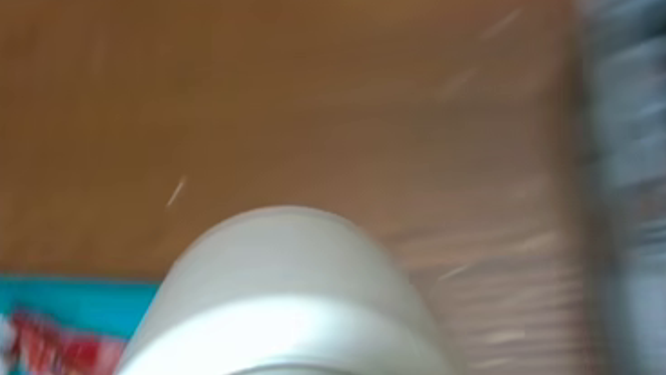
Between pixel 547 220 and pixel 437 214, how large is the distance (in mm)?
66

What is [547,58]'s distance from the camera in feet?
1.338

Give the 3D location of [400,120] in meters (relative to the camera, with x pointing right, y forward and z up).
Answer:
(0.045, 0.412, 0.045)

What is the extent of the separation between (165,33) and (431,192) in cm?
25.7

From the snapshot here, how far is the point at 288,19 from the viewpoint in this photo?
0.463 meters

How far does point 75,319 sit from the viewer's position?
0.396 m

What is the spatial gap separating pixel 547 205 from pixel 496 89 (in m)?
0.087

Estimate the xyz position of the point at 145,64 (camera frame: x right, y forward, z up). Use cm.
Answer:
(-15.3, 47.4, 9.9)

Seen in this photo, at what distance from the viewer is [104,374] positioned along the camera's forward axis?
36.6 centimetres

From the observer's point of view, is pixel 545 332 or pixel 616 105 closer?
pixel 616 105

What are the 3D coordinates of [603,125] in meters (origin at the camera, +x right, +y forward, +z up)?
(0.135, 0.309, 0.030)

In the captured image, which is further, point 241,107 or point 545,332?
point 241,107

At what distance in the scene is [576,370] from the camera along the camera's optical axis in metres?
0.332

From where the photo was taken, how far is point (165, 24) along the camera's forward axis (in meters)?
0.486

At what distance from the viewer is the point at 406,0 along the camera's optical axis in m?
0.447

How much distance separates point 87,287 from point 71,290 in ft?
0.045

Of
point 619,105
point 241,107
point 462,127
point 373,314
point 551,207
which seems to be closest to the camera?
point 373,314

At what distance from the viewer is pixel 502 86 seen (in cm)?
40.7

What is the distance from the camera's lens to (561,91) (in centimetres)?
39.6

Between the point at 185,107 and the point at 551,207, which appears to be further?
the point at 185,107

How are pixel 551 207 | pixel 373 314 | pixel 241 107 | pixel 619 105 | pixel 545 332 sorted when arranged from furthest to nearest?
pixel 241 107
pixel 551 207
pixel 545 332
pixel 619 105
pixel 373 314

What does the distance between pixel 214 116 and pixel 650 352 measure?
0.316m
